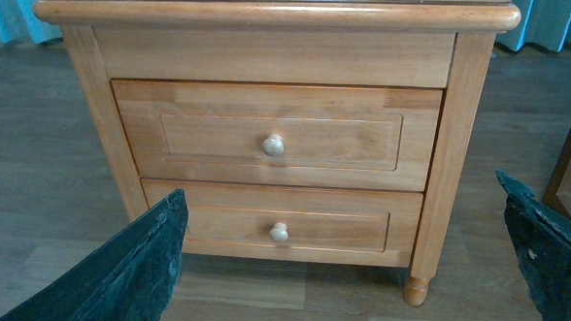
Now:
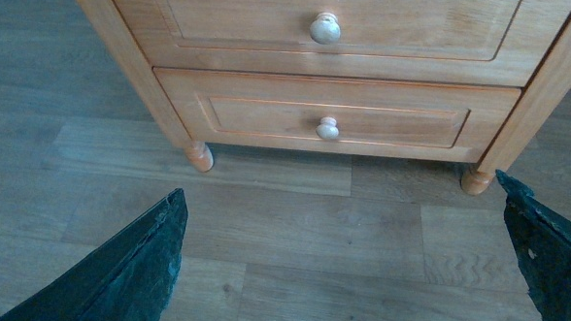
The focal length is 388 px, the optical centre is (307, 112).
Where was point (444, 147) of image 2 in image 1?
[377, 251]
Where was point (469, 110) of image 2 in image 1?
[389, 213]
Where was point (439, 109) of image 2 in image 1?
[365, 212]
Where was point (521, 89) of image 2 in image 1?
[422, 193]
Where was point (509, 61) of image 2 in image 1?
[406, 170]
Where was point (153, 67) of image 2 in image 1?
[142, 178]
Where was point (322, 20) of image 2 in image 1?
[271, 139]
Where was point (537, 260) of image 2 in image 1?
on the gripper
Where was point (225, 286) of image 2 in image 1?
out of view
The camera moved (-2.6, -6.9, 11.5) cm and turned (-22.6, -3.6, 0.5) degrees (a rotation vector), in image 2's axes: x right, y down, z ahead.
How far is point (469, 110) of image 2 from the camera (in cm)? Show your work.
Same point in image 1: (389, 213)
Lens distortion: small
Without the rotation = (389, 213) rotated by (22.6, 3.6, -0.5) degrees = (413, 57)
Disparity in x = 413 - 469 = -56 px
Pixels from centre = 413 - 307 = 106 px
Depth = (focal length × move right - pixels from centre × move ahead) / disparity = (388 × (-2.6) - 106 × 11.5) / (-56) = (-1008.8 - 1219) / (-56) = -2227.8 / (-56) = 39.8 cm
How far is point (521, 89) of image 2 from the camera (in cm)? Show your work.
Same point in image 1: (422, 193)
Lens distortion: small
Without the rotation = (422, 193) rotated by (22.6, 3.6, -0.5) degrees = (449, 37)
Disparity in x = 449 - 521 = -72 px
Pixels from centre = 449 - 307 = 142 px
Depth = (focal length × move right - pixels from centre × move ahead) / disparity = (388 × (-2.6) - 142 × 11.5) / (-72) = (-1008.8 - 1633) / (-72) = -2641.8 / (-72) = 36.7 cm
